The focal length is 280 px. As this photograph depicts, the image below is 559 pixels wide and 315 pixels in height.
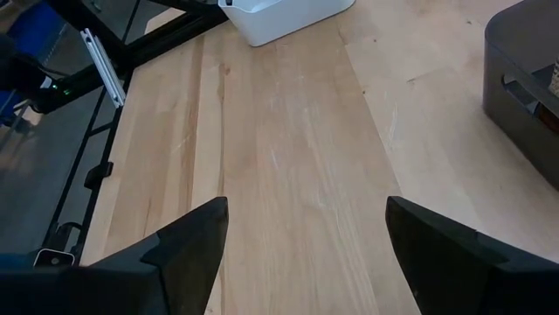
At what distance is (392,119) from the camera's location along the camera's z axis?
0.966 ft

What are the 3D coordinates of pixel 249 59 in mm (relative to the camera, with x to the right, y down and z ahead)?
(-50, -160, 454)

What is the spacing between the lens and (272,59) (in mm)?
428

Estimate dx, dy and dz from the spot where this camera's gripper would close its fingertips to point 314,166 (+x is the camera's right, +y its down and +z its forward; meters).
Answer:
(0.027, -0.010, 0.195)

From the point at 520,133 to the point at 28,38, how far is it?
4165 millimetres

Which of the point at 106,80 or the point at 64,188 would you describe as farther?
the point at 64,188

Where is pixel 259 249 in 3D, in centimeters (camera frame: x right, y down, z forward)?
(-2.0, 9.1, 28.3)

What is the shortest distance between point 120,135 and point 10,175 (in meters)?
3.122

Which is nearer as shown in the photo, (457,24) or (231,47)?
(457,24)

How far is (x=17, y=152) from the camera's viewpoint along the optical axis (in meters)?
2.848

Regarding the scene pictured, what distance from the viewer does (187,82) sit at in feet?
1.624

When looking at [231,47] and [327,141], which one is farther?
[231,47]

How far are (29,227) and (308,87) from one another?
262.0 centimetres

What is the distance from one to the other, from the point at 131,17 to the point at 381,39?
3.713 metres

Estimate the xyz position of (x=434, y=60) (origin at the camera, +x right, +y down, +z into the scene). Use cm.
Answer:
(17.0, -10.8, 30.9)

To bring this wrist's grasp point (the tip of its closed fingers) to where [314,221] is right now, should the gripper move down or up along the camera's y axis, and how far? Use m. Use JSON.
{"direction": "down", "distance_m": 0.042}

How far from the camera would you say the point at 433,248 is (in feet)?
0.254

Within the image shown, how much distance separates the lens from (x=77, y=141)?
2438mm

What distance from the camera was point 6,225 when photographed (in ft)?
7.283

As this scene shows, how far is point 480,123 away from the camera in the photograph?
25.5cm

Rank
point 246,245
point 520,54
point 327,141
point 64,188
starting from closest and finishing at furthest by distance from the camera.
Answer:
point 520,54 < point 246,245 < point 327,141 < point 64,188

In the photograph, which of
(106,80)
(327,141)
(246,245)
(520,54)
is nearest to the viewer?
(520,54)

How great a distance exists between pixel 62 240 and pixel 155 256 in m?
0.432

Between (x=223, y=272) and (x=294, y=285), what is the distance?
0.079m

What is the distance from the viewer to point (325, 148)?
1.019ft

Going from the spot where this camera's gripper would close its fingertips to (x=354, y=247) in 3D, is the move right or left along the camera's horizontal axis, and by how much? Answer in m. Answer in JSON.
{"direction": "right", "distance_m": 0.054}

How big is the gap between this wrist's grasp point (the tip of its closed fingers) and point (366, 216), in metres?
0.165
